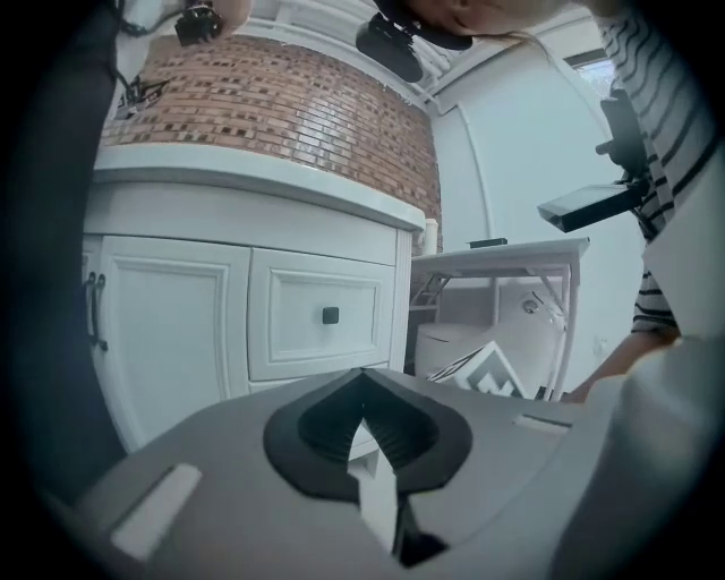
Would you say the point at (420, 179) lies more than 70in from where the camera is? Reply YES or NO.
NO
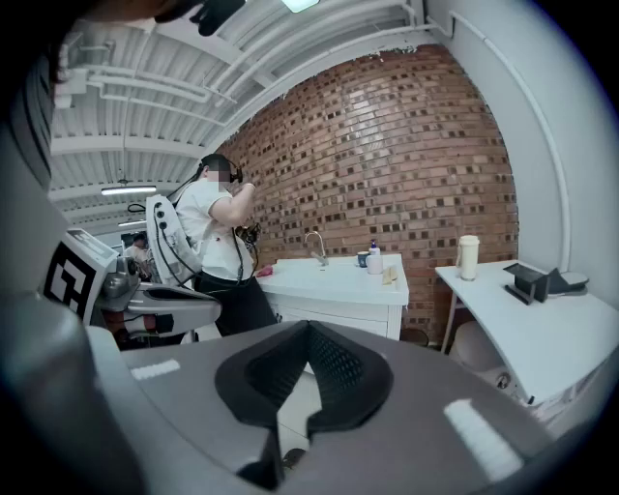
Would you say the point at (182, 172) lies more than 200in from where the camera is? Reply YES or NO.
NO
